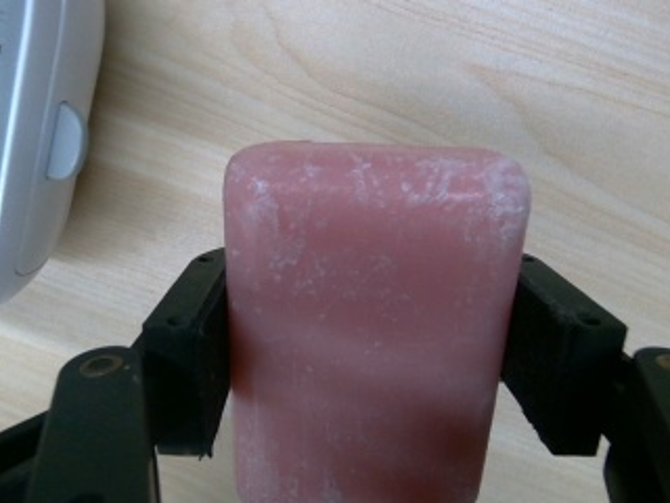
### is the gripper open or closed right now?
It's partly open, with its jaws closed in on an object between them.

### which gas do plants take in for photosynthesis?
Carbon dioxide

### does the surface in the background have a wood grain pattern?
Yes, it has a light wood grain pattern.

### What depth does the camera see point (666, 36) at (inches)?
approx. 5.6 inches

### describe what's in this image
Two black gripper jaws hold a pink, rounded block with whitish marks over a light wood-grain surface, with part of a pale grey device at the upper left.

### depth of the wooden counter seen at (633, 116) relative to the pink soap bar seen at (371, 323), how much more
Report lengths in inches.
approx. 3.2 inches

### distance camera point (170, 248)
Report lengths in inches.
approx. 6.6 inches

